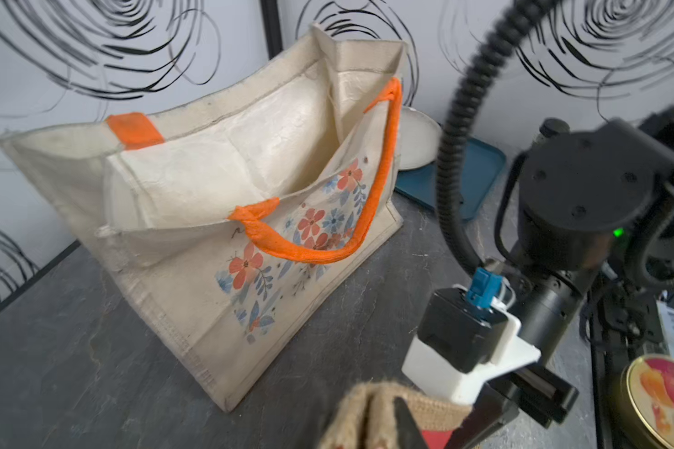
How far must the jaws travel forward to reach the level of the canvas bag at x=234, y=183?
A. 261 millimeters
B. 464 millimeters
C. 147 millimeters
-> A.
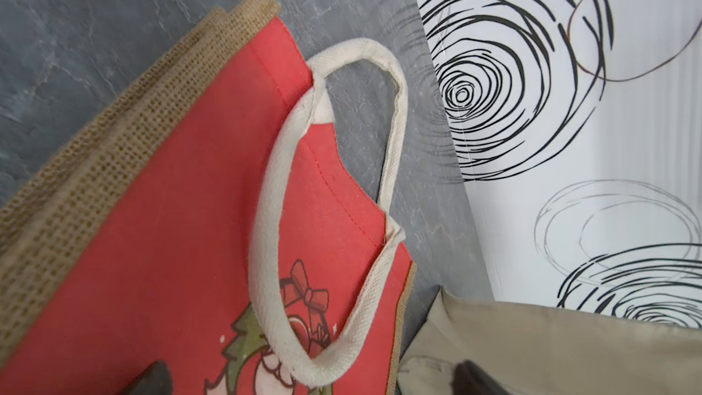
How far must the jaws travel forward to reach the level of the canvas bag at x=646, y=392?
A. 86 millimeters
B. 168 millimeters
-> A.
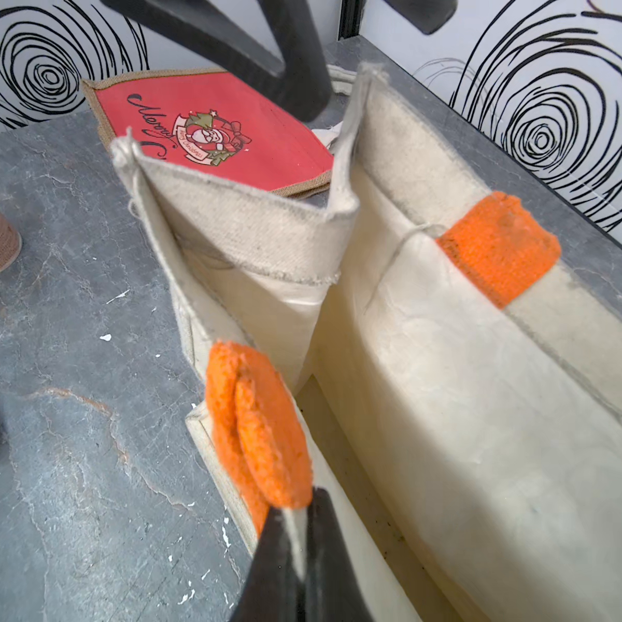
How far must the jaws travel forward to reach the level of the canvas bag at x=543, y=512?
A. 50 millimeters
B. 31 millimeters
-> B.
